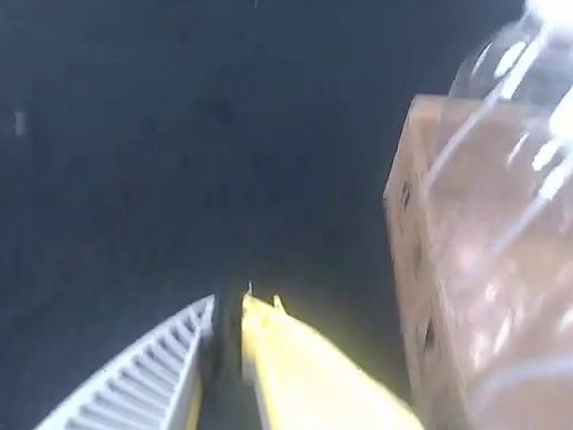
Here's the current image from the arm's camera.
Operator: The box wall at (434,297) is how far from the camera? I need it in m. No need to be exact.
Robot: approx. 0.18 m
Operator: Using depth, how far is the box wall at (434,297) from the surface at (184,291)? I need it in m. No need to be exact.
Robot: approx. 0.10 m
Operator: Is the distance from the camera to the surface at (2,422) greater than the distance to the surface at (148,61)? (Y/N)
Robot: N
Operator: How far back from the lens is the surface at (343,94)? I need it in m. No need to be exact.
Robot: approx. 0.29 m
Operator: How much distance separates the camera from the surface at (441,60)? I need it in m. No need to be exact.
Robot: approx. 0.32 m
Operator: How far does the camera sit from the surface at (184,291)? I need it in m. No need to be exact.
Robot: approx. 0.21 m
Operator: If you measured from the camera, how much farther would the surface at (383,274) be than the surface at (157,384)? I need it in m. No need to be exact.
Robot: approx. 0.13 m
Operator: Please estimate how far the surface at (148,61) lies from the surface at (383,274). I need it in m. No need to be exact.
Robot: approx. 0.19 m
